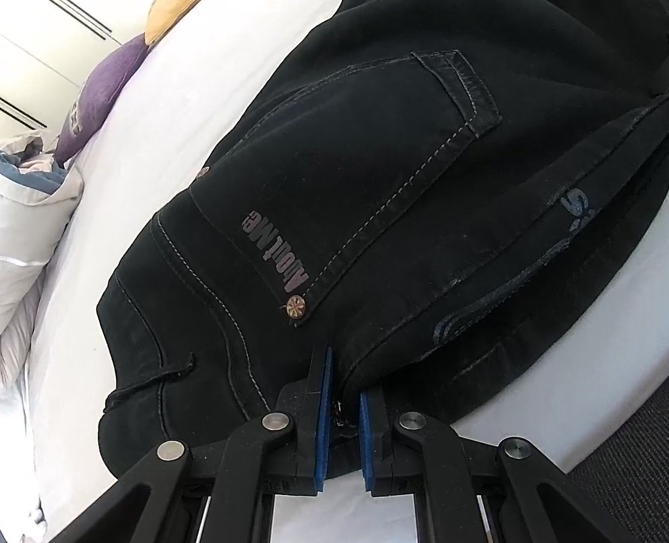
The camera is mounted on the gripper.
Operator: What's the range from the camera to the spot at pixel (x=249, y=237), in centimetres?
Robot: 16.2
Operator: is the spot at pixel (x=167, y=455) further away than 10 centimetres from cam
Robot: No.
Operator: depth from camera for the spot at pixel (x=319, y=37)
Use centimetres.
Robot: 17.8
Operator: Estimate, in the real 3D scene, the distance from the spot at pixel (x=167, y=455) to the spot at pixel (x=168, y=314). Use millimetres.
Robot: 134
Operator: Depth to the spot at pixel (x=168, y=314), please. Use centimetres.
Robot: 18.4
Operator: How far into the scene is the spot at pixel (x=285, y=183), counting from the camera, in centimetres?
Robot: 15.3
